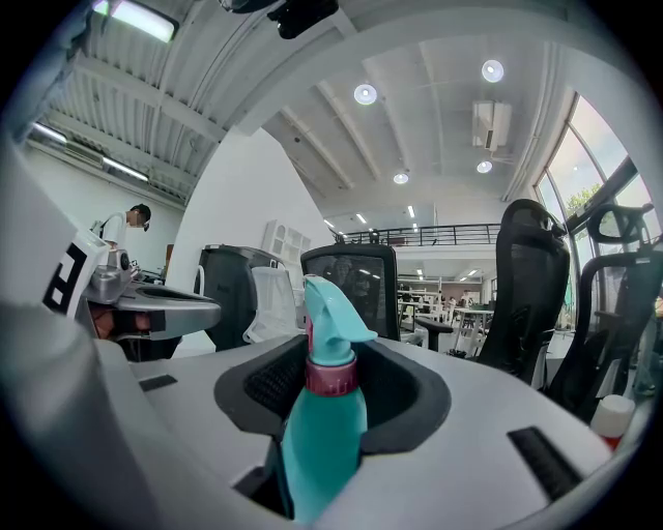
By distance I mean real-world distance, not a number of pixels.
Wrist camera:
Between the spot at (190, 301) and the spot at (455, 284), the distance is 6.00m.
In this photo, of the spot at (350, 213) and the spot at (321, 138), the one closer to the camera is the spot at (321, 138).
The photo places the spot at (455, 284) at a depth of 4.37m.
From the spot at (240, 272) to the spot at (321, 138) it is 5.49m.
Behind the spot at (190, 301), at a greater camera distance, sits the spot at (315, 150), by 4.79m.
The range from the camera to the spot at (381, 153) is 4.69m.
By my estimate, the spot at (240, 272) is 1.05m from the camera.
